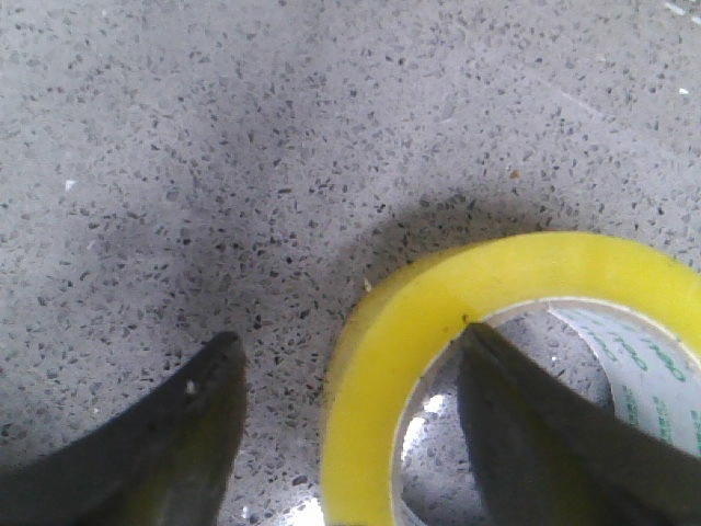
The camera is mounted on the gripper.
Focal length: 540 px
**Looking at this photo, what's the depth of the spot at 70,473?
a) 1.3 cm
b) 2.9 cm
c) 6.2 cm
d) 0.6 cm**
c

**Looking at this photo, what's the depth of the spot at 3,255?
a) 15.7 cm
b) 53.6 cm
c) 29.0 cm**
a

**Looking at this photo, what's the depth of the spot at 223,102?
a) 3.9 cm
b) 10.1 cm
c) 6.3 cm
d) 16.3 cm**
d

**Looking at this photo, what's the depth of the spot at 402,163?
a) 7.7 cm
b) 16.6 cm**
b

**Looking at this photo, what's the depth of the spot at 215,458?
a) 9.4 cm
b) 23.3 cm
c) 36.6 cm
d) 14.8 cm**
a

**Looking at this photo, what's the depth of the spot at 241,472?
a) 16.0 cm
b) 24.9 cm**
a

